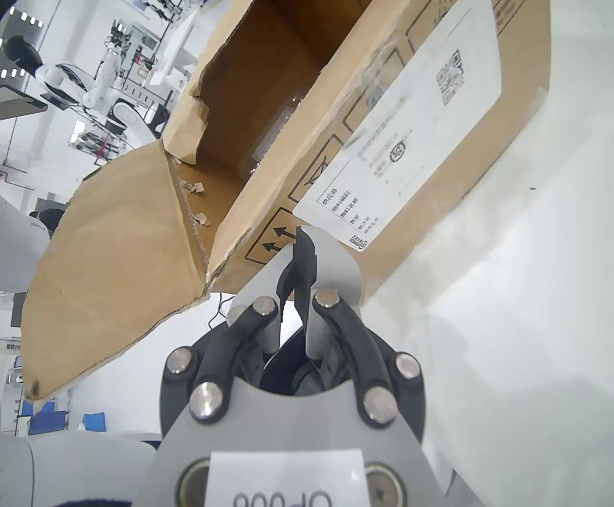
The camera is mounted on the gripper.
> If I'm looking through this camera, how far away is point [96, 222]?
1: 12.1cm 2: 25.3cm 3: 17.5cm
3: 17.5cm
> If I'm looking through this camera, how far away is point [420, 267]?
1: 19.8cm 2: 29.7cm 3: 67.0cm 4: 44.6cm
1: 19.8cm
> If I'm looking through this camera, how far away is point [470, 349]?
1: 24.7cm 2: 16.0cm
2: 16.0cm
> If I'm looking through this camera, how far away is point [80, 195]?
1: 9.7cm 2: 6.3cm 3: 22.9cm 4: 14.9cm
3: 22.9cm
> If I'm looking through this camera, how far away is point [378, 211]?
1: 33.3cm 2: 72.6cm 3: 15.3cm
3: 15.3cm
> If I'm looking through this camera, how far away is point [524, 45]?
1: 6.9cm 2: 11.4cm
2: 11.4cm
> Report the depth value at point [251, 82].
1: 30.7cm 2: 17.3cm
1: 30.7cm
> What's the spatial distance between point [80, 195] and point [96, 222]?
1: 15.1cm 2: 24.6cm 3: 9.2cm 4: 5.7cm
3: 9.2cm
